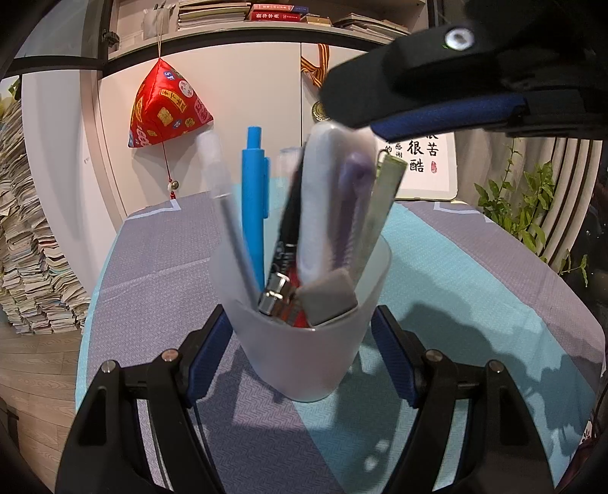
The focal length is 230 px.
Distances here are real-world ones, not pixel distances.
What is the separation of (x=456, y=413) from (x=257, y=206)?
0.589ft

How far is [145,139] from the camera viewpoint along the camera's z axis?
36.4cm

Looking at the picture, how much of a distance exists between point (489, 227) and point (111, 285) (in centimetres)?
52.9

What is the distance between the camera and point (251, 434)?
10.3 centimetres

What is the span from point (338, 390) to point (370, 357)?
1.35 inches

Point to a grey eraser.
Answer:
(328,300)

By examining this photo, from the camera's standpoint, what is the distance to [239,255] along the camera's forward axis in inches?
3.92

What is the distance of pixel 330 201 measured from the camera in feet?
0.228

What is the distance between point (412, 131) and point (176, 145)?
570mm

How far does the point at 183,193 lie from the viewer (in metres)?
0.544

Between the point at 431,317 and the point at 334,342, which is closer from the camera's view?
the point at 334,342

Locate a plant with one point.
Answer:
(532,212)

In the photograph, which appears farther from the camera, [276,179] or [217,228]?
[276,179]

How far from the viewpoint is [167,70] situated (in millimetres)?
310

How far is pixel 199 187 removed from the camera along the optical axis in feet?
1.818

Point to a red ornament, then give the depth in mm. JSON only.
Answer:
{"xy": [163, 110], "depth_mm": 303}

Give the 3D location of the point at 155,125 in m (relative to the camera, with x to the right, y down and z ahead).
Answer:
(-0.274, -0.224, 0.318)

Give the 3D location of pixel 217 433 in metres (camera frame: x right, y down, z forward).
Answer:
(-0.053, 0.113, 0.100)

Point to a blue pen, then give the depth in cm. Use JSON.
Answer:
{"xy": [253, 198], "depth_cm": 9.9}

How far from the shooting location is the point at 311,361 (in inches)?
3.41

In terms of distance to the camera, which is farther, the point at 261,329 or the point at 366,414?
the point at 366,414

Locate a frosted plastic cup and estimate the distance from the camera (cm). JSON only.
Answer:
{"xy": [304, 364], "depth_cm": 8.8}

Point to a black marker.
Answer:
(285, 250)
